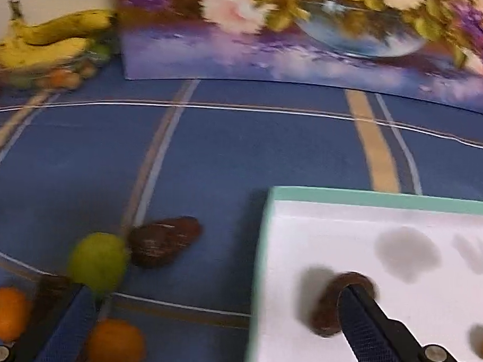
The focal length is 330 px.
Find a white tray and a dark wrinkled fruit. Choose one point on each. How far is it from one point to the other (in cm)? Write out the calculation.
White tray: at (458, 269), depth: about 20.0 cm
Dark wrinkled fruit: at (155, 243), depth: about 21.4 cm
Difference across the image: about 23.4 cm
Depth difference = 21.4 - 20.0 = 1.4 cm
Distance = sqrt(difference across the image^2 + depth difference^2) = sqrt(23.4^2 + 1.4^2) = 23.4 cm
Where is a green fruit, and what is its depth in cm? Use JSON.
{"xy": [98, 259], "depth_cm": 19.9}
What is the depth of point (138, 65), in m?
0.41
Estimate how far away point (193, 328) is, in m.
0.20
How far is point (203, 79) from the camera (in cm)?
40.4
